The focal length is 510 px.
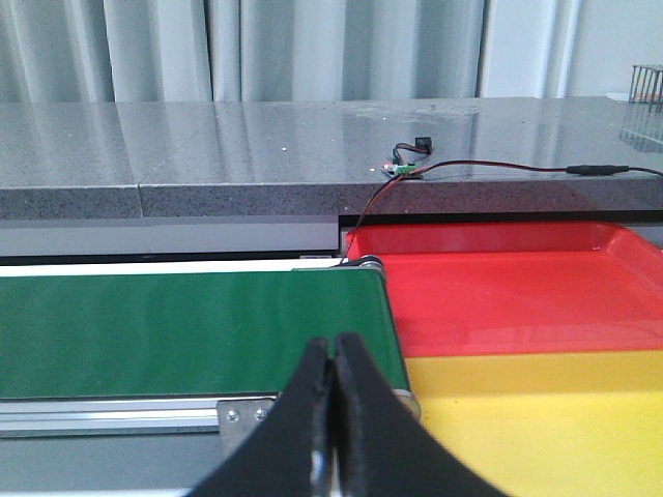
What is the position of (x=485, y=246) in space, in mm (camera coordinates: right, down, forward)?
(186, 12, 604)

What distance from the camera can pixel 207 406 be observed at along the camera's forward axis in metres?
0.293

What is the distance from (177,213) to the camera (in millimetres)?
576

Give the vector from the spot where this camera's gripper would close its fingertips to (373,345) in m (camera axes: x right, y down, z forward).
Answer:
(0.027, 0.040, 0.219)

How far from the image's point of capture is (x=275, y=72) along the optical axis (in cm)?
116.8

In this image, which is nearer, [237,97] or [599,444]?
[599,444]

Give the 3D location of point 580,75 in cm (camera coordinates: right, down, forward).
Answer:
(54.6, -34.9, 111.3)

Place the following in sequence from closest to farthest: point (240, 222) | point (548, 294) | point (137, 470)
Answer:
1. point (137, 470)
2. point (548, 294)
3. point (240, 222)

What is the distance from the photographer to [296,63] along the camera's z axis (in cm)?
117.0

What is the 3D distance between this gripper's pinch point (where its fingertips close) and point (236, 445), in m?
0.212

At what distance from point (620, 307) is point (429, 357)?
0.781 feet

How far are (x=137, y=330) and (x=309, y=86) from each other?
0.929m

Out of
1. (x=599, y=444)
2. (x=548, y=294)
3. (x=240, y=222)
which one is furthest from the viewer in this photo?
(x=240, y=222)

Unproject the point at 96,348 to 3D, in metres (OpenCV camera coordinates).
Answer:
(-0.150, 0.073, 0.335)

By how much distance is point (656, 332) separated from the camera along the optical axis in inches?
18.04

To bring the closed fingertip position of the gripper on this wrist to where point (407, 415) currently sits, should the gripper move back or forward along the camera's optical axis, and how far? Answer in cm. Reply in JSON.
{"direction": "back", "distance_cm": 3.7}

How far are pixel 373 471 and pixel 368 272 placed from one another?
0.359 metres

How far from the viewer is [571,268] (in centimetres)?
57.3

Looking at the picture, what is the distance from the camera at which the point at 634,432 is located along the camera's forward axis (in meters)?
0.349

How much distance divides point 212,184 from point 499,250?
341mm

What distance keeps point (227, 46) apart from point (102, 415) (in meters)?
0.976

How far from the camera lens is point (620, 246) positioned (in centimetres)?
58.3

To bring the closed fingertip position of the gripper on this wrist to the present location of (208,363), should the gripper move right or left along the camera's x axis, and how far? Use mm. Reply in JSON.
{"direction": "left", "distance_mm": 77}

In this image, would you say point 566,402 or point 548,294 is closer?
point 566,402

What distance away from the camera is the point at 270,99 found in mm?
1184

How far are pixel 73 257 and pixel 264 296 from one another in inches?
13.43
